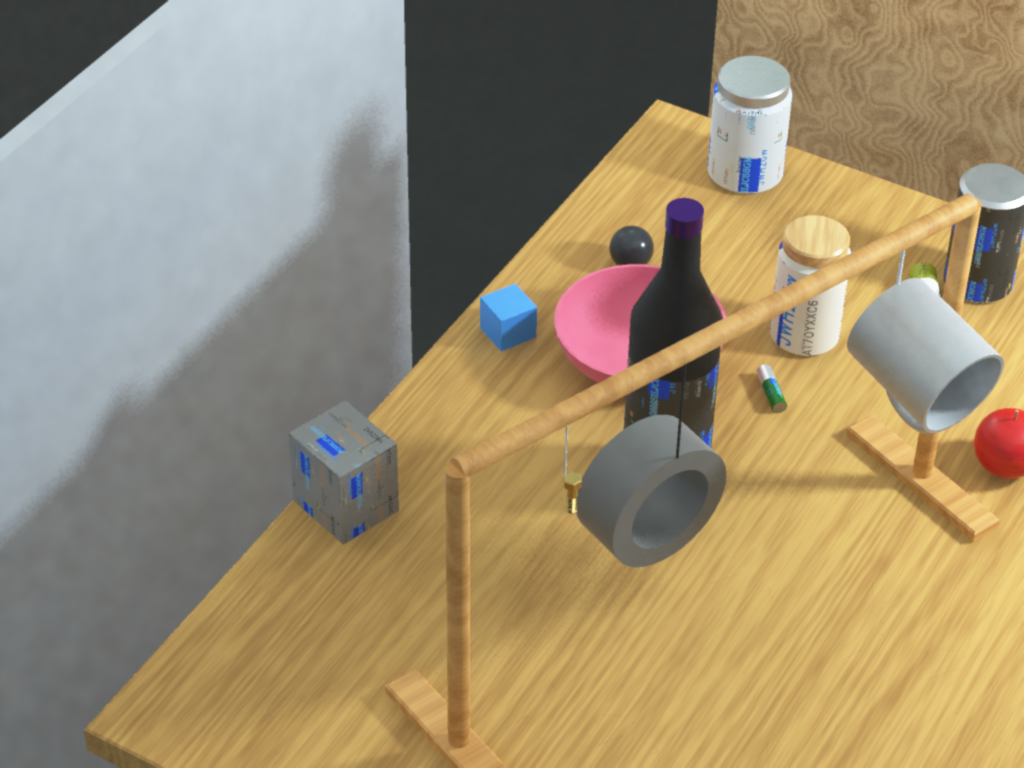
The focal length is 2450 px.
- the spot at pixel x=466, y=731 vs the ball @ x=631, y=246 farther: ball @ x=631, y=246
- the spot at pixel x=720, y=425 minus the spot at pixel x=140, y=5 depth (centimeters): -173
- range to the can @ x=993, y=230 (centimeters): 224
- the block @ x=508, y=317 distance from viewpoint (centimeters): 223
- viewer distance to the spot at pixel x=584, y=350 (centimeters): 224
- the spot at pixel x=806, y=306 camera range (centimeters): 221
